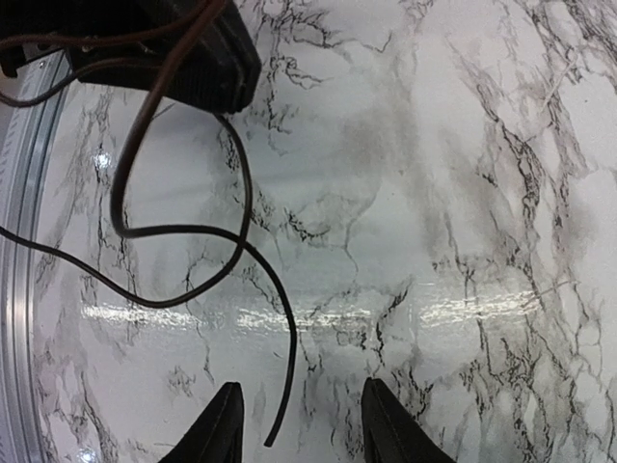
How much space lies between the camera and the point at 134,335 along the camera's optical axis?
0.15 metres

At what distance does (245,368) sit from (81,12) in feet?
0.50

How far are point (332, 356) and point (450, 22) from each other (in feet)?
0.58

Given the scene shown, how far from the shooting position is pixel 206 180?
16.1 centimetres

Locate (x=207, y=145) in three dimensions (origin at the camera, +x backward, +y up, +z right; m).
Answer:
(-0.165, 0.044, -0.048)

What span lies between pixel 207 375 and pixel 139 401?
0.05m

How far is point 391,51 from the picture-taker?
0.485ft

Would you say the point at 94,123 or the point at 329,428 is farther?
the point at 94,123

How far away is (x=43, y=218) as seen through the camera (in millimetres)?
200

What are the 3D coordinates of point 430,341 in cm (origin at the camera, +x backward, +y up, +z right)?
(-11.8, -4.4, 5.1)

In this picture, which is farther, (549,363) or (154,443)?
(154,443)

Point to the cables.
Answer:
(291, 348)

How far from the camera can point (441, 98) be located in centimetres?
13.6

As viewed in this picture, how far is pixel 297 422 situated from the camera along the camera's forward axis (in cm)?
12.5

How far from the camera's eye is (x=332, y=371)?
12.6 cm

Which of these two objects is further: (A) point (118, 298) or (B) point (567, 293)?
(A) point (118, 298)

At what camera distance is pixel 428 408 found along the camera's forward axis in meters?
0.11

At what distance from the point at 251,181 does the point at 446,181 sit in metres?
0.09
